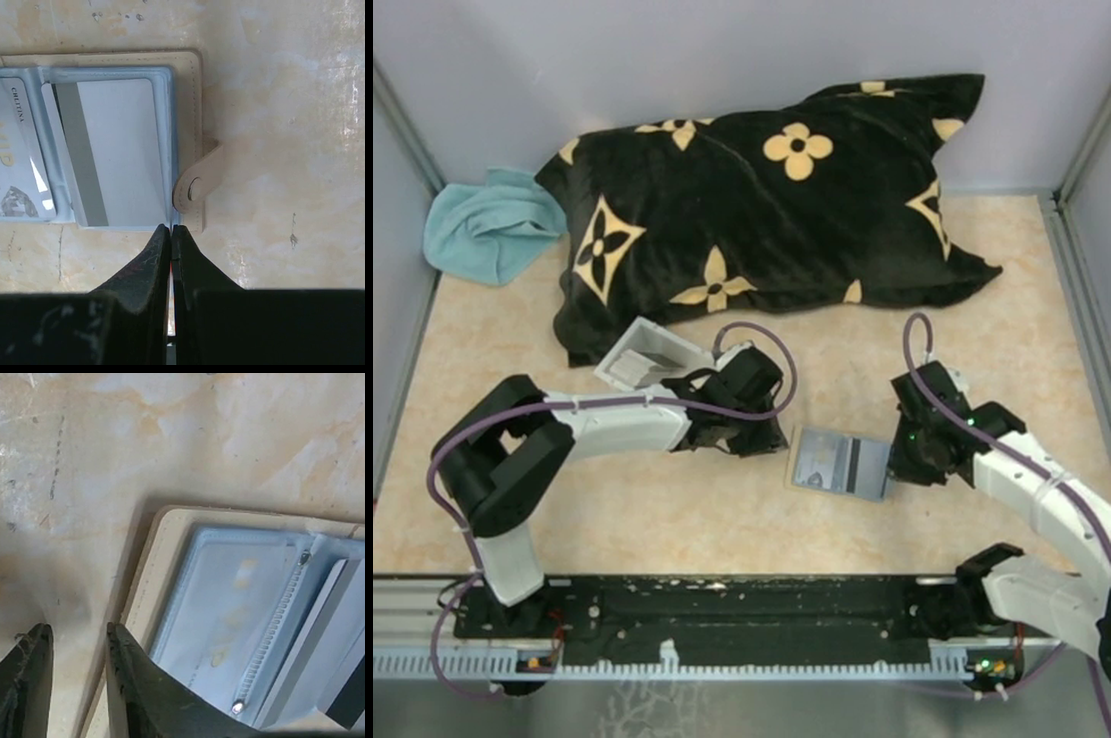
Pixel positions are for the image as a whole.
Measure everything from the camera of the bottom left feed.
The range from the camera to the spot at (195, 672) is 19 centimetres.
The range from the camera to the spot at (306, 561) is 20 centimetres.
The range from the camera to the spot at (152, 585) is 16 centimetres.
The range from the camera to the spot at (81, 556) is 14 centimetres.
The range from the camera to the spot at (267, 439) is 17 centimetres.
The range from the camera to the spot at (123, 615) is 16 centimetres.
